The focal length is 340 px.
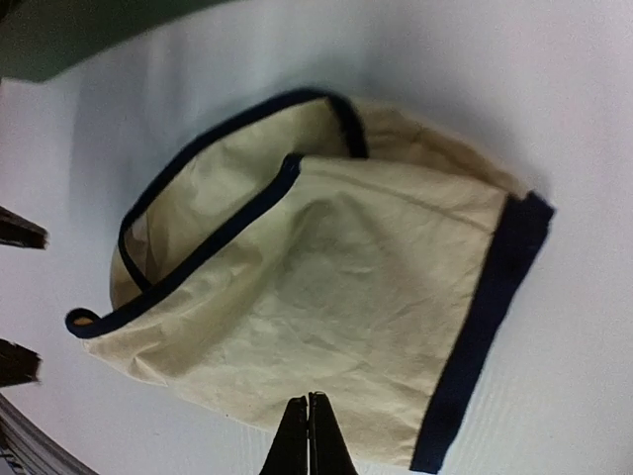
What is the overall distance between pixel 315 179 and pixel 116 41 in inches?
7.00

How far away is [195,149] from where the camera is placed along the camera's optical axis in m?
0.162

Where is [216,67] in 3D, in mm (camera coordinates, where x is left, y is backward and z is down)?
(50, -162, -91)

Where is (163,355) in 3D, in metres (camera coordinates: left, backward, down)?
(0.074, -0.155, 0.060)

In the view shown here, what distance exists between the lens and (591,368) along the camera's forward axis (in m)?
0.123

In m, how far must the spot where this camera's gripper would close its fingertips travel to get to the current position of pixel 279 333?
0.057

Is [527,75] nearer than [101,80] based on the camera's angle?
Yes

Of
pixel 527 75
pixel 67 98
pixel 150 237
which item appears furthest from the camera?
pixel 67 98

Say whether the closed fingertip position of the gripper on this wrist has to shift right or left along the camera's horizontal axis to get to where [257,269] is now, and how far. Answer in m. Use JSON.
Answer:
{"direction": "left", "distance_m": 0.023}

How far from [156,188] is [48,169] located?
0.131 m

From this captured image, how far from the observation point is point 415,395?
0.454ft

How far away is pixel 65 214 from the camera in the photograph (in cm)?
20.5

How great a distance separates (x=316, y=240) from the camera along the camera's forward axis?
0.467 ft

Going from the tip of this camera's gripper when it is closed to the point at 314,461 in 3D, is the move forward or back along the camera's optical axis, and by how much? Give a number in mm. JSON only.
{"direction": "back", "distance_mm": 30}

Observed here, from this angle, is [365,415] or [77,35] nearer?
[365,415]

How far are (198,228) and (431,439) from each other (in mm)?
155

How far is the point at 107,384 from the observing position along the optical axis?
0.689 ft

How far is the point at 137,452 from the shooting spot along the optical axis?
0.211 meters

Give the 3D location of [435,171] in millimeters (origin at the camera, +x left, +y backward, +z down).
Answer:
(-51, -129, -27)

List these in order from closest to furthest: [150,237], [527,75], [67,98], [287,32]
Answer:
[527,75], [287,32], [150,237], [67,98]

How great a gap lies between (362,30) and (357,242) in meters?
0.101

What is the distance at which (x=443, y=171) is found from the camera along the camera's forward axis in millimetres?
135

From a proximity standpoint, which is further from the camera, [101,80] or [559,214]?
[101,80]

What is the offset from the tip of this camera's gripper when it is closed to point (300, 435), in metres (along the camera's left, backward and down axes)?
(0.002, 0.022, -0.005)

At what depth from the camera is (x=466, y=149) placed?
133 millimetres

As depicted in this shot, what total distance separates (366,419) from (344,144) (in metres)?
0.127

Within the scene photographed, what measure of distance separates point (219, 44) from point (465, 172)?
0.142 m
